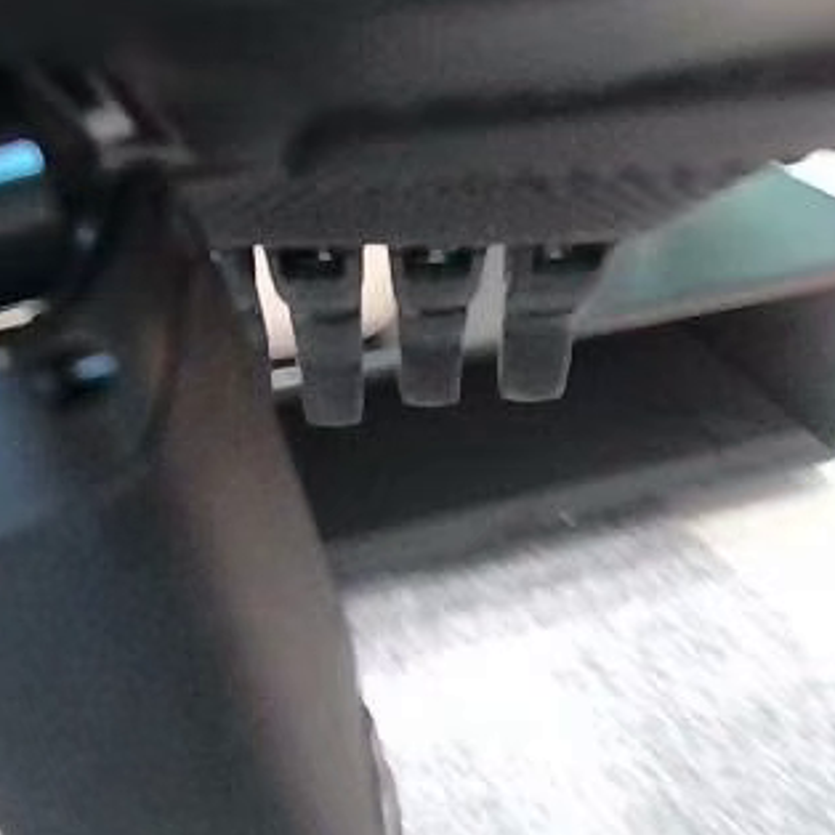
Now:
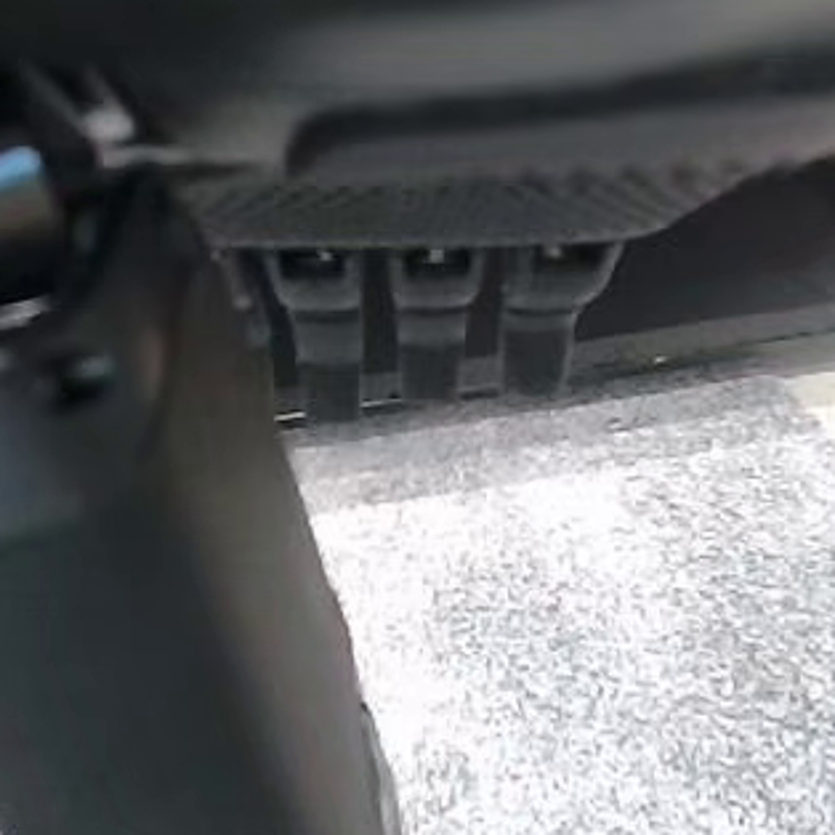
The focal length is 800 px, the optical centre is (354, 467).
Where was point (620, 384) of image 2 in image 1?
[536, 541]
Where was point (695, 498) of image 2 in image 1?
[622, 660]
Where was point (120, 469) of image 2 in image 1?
on the gripper
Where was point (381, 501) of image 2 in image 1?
hidden
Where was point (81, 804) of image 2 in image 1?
on the gripper
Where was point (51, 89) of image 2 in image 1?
on the gripper
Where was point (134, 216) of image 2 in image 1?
on the gripper
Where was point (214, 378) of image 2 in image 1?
on the gripper
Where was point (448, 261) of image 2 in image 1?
on the gripper
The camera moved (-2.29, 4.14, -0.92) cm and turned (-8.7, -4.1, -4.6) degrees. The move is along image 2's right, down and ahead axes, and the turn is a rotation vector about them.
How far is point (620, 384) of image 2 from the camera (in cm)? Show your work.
In image 1: (536, 541)
Lens distortion: small
With the camera's turn undone = (536, 541) rotated by (8.7, 4.1, 4.6) degrees = (595, 436)
Shift in y = 436 - 384 = 52 px
Pixels from centre = 436 - 467 = -31 px
Depth = (focal length * move down - pixels from centre * move ahead) / shift = (800 * 4.14 - (-31) * (-0.92)) / 52 = (3312 - 28.52) / 52 = 3283.48 / 52 = 63.1 cm
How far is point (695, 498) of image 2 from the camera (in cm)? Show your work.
In image 1: (622, 660)
Lens distortion: small
With the camera's turn undone = (622, 660) rotated by (8.7, 4.1, 4.6) degrees = (667, 561)
Shift in y = 561 - 498 = 63 px
Pixels from centre = 561 - 467 = 94 px
Depth = (focal length * move down - pixels from centre * move ahead) / shift = (800 * 4.14 - 94 * (-0.92)) / 63 = (3312 - (-86.48)) / 63 = 3398.48 / 63 = 53.9 cm
